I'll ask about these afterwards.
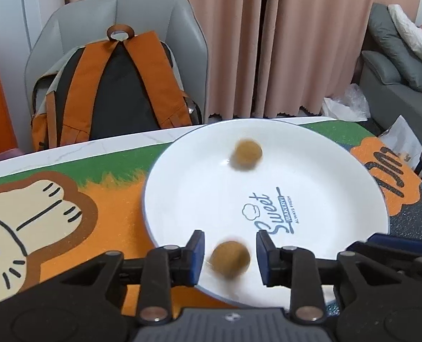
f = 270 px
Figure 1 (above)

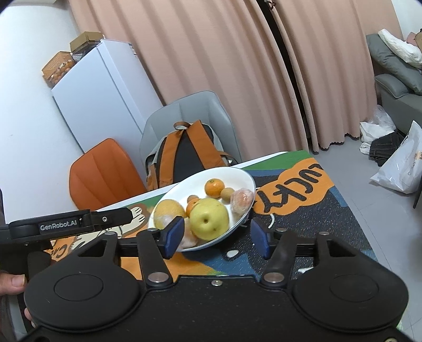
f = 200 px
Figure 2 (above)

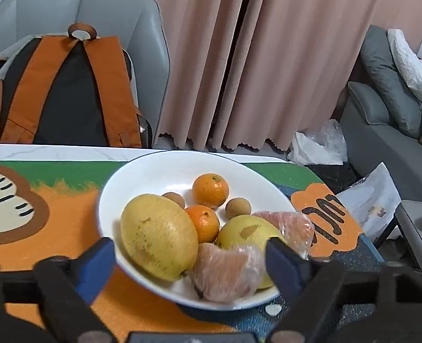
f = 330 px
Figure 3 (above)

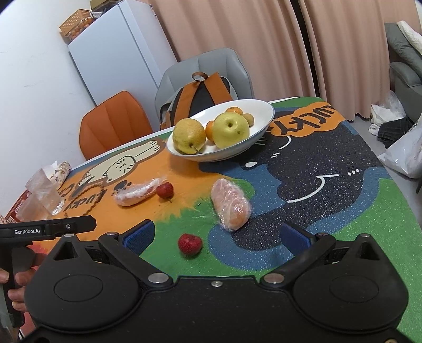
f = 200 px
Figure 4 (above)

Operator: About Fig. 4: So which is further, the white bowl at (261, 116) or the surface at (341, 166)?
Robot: white bowl at (261, 116)
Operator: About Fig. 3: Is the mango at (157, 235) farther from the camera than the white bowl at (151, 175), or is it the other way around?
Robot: white bowl
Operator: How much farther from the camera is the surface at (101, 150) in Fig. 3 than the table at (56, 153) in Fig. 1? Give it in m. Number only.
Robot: 0.114
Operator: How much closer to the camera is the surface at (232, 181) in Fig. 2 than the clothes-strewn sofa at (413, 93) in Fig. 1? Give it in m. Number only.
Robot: 0.938
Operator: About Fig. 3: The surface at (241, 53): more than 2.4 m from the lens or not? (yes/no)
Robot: no
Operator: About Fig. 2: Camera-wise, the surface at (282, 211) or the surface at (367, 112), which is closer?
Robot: surface at (282, 211)
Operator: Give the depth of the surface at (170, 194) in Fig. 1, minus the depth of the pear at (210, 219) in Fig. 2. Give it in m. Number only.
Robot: -0.044
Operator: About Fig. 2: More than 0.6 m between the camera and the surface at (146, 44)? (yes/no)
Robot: yes
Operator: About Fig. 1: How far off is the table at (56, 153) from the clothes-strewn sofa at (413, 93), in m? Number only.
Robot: 1.886
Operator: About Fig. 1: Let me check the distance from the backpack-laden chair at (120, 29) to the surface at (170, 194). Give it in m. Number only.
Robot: 0.449
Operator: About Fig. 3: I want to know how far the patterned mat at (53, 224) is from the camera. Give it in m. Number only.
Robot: 0.297
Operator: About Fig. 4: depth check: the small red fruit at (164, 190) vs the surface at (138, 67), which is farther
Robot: surface at (138, 67)
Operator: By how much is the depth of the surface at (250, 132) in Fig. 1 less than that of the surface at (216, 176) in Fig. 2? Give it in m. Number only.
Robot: 0.126
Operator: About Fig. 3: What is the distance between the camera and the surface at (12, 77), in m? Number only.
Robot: 0.540
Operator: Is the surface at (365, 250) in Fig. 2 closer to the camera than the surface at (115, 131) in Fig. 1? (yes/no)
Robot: yes
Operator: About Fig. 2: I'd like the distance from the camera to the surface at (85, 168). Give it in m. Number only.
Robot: 1.022
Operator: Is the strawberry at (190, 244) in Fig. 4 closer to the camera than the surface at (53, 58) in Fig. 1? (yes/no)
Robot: yes
